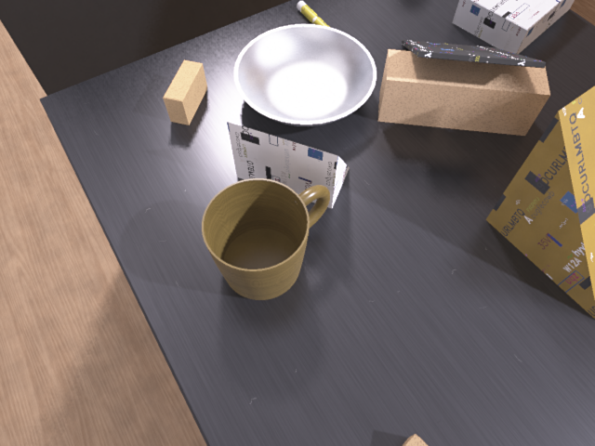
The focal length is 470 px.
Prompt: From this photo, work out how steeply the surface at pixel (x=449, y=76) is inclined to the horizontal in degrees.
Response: ~0°

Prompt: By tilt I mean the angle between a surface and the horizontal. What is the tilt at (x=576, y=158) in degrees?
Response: ~49°

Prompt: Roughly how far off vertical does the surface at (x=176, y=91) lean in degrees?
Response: ~90°

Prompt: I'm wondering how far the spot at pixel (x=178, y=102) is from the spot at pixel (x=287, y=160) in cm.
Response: ~12.9 cm

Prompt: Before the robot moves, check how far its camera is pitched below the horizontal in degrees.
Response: ~60°

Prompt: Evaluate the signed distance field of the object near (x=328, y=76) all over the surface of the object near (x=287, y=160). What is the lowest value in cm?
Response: ~1.9 cm

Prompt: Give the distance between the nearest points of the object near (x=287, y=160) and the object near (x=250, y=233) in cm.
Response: ~1.1 cm

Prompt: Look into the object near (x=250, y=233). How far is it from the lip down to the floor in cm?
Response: ~6.1 cm

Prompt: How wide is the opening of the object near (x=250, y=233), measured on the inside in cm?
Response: ~7.0 cm

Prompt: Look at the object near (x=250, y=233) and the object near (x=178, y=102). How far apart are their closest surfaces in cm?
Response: ~12.8 cm

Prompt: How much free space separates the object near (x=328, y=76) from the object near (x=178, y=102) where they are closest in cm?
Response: ~3.1 cm

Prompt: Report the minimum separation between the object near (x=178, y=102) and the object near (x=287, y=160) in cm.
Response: ~6.8 cm

